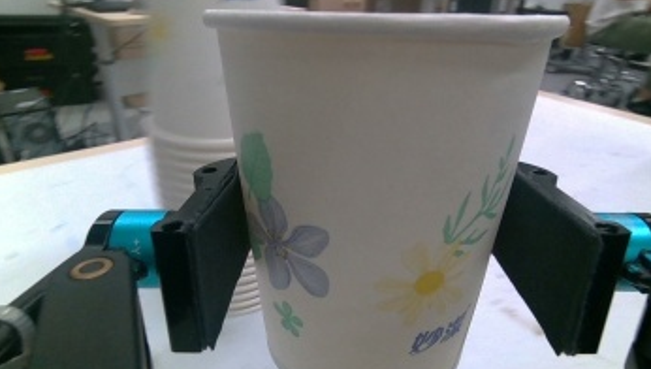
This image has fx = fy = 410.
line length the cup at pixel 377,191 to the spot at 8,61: 282.9 centimeters
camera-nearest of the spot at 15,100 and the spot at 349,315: the spot at 349,315
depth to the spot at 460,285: 8.4 centimeters
